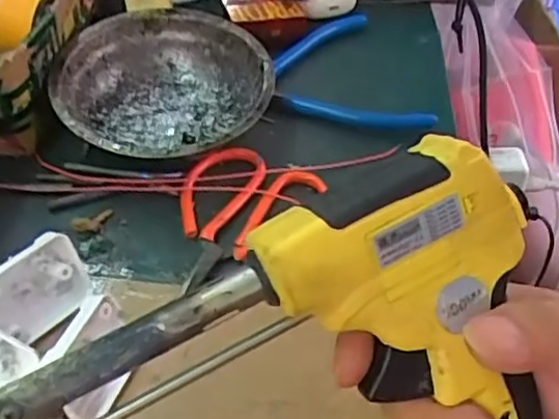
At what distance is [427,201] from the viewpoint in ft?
0.70

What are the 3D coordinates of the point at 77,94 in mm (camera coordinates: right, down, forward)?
(-122, -70, 416)

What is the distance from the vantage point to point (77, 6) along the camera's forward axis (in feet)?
1.44

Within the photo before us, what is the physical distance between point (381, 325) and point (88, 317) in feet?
0.46

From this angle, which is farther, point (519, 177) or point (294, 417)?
point (519, 177)

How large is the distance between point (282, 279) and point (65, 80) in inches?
10.26

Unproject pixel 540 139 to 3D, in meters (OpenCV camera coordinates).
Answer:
(0.252, -0.067, 0.641)

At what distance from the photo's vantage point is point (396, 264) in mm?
215

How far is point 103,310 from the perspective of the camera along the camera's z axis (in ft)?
0.98

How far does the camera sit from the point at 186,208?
385 millimetres

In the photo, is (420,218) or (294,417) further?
(294,417)

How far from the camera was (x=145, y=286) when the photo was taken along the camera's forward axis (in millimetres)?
349

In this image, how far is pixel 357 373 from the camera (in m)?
0.23

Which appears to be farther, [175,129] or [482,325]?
[175,129]

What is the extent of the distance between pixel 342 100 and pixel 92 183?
20.0cm

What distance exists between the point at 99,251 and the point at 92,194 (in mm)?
40

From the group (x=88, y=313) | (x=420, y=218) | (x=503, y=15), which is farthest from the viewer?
(x=503, y=15)

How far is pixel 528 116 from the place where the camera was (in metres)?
0.61

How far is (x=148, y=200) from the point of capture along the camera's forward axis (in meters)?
0.39

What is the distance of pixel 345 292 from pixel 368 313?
1.2cm

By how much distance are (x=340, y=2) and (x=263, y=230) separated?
0.35 metres

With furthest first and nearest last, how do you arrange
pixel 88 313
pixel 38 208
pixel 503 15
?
pixel 503 15 → pixel 38 208 → pixel 88 313

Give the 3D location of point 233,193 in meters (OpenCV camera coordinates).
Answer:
(-0.026, -0.009, 0.389)
